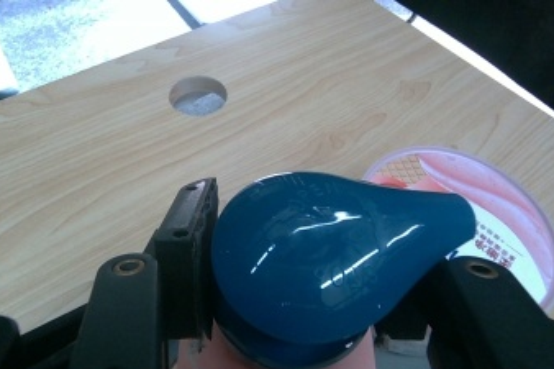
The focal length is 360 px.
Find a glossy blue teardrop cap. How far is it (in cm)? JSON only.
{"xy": [322, 253], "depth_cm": 7.3}
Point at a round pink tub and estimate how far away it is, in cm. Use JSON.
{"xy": [497, 210], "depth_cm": 17.1}
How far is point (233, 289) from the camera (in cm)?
7.4
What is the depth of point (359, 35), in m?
0.369
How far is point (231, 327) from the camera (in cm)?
8.1
